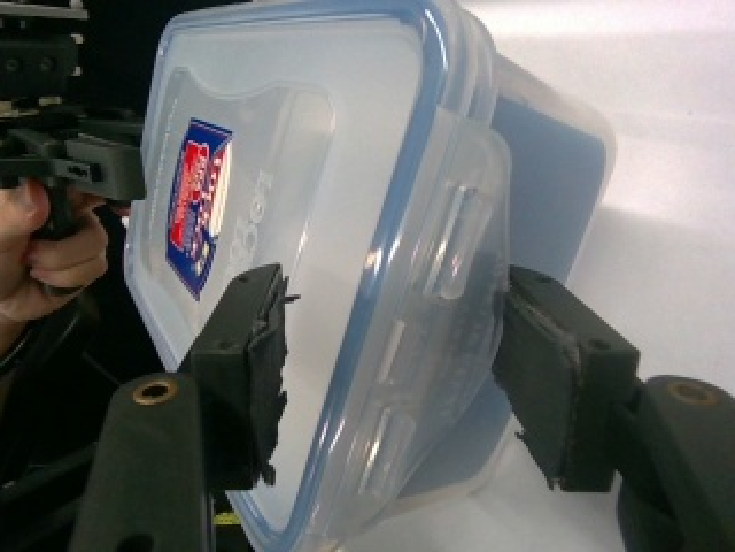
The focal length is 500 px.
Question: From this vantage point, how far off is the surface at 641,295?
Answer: Roughly 0.139 m.

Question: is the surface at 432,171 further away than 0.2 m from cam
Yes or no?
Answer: No.

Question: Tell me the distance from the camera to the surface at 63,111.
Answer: Roughly 0.265 m.

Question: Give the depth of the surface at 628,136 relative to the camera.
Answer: Roughly 0.158 m.

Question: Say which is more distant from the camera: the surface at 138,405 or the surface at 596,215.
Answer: The surface at 596,215.

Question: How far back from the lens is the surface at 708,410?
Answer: Roughly 0.064 m.

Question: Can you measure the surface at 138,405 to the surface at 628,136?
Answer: Roughly 0.158 m.

